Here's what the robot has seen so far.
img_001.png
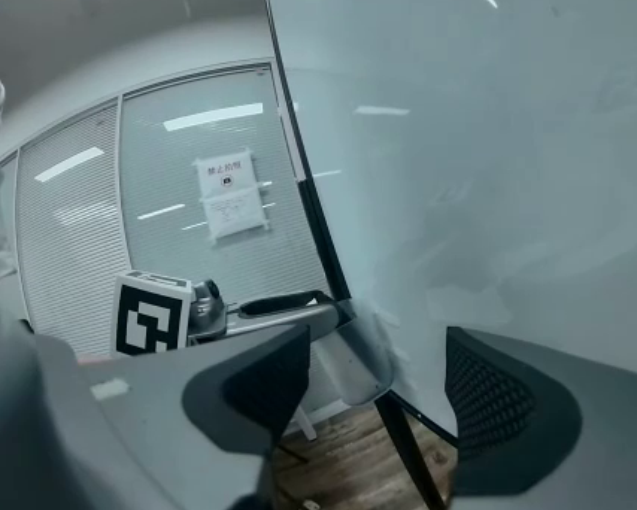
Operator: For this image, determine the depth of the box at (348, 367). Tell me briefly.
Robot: 0.215 meters, roughly.
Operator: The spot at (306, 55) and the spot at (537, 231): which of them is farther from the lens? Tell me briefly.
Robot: Looks like the spot at (306, 55).
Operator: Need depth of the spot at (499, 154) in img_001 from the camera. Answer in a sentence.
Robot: The camera is 0.064 meters from the spot at (499, 154) in img_001.
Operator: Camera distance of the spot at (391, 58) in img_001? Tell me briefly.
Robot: Approximately 0.095 meters.
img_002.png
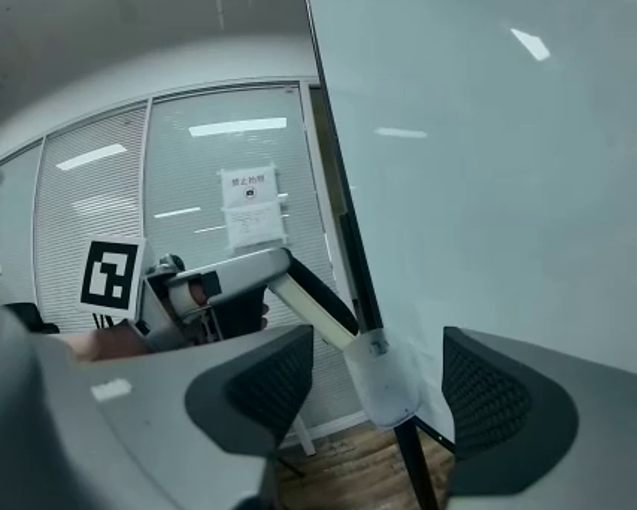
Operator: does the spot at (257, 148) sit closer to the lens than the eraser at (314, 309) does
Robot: Nope
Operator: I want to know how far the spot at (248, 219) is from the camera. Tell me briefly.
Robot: 1.294 meters from the camera.
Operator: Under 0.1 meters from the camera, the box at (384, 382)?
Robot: Nope
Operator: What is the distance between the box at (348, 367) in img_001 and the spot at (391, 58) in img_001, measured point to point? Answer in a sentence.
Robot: They're about 0.254 meters apart.
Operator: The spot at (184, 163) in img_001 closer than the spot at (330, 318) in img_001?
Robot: Nope
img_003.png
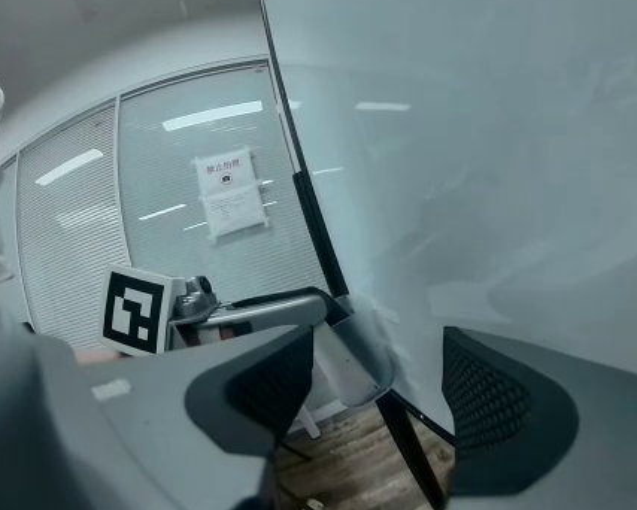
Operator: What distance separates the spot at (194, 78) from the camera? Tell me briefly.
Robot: Roughly 1.202 meters.
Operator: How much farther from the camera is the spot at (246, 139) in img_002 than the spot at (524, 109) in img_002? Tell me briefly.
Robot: Something like 1.258 meters.
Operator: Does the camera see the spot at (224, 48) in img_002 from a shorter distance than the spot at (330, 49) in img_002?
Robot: Nope
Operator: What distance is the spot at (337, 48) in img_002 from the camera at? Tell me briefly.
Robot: Roughly 0.246 meters.
